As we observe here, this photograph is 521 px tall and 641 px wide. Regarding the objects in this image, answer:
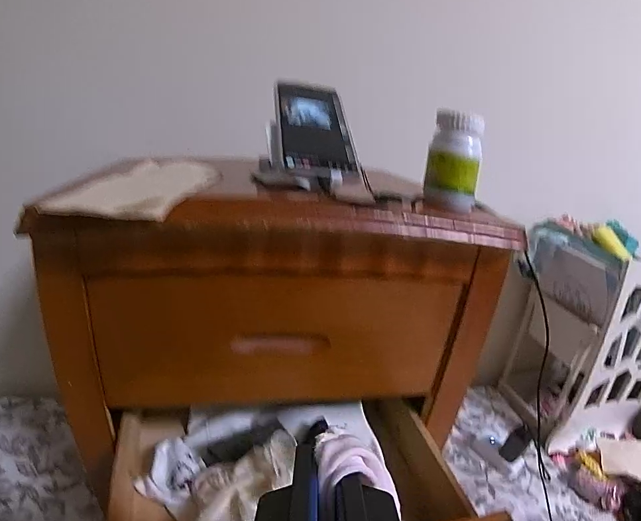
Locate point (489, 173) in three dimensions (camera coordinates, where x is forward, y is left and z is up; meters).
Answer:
(0.758, -0.333, 0.186)

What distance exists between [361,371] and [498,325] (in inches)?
23.19

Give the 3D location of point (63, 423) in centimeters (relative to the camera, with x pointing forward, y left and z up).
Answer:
(67.2, 53.9, -30.8)

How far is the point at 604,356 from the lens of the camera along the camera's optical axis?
26.98 inches

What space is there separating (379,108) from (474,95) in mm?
195

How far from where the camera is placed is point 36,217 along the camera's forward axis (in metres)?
0.264

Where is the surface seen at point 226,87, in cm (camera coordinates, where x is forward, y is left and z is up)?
(61.5, 15.0, 29.1)

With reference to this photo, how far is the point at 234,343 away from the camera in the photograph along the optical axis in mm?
398

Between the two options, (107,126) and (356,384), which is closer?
(356,384)

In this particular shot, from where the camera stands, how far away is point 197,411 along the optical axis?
49.2 centimetres

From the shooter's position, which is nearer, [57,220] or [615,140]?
[57,220]

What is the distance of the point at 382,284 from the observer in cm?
41.5

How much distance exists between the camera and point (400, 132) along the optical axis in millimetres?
698

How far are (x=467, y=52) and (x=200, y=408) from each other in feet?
2.492

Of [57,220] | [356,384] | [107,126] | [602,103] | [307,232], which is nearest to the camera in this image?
[57,220]

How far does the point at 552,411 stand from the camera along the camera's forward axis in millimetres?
790

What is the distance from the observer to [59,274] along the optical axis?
31.8 centimetres

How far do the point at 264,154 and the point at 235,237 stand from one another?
14.14 inches

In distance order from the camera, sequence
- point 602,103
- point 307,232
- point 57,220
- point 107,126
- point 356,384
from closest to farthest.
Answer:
point 57,220 < point 307,232 < point 356,384 < point 107,126 < point 602,103

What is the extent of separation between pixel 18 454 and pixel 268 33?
88.4 centimetres

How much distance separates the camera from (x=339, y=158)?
1.262 ft

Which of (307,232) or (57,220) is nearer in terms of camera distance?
(57,220)

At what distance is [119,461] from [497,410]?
86.4cm
